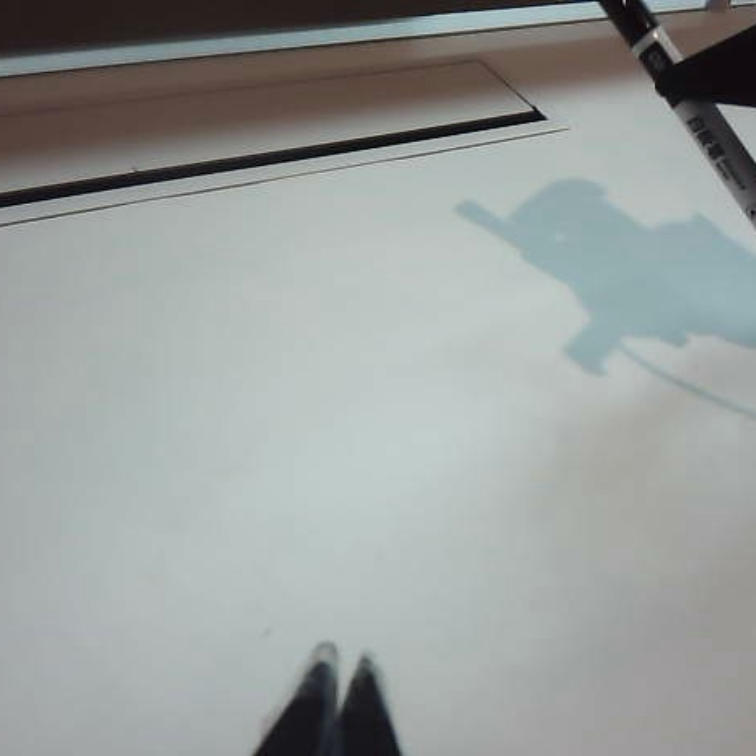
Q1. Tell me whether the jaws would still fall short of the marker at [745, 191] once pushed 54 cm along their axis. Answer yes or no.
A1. No.

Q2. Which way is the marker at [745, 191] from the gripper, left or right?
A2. Right.

